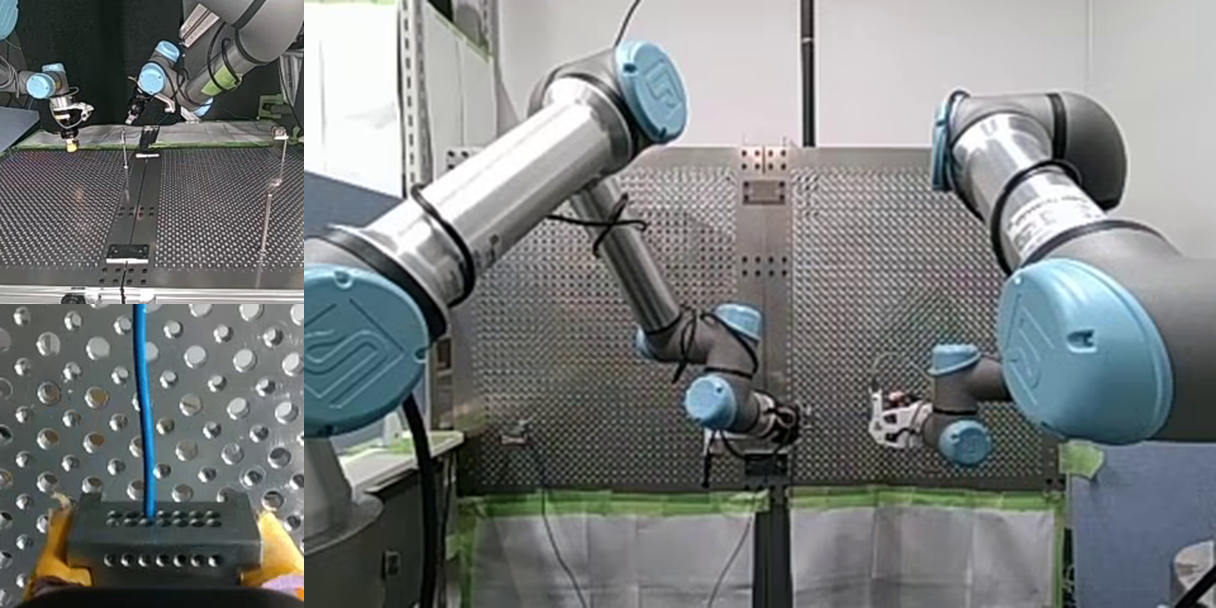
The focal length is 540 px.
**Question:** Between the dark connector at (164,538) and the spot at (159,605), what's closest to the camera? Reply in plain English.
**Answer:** the spot at (159,605)

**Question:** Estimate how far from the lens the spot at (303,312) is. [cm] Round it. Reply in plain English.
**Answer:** 22 cm or so.

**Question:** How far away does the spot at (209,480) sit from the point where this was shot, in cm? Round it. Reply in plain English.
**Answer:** It's roughly 24 cm from the lens.

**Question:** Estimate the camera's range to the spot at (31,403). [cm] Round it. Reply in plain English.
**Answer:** 23 cm, roughly.

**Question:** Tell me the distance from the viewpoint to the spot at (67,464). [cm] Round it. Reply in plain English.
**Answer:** I'd say 24 cm.

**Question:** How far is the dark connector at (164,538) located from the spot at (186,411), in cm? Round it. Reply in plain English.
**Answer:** About 12 cm.

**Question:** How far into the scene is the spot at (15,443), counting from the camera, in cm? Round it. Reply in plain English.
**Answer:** Close to 23 cm.

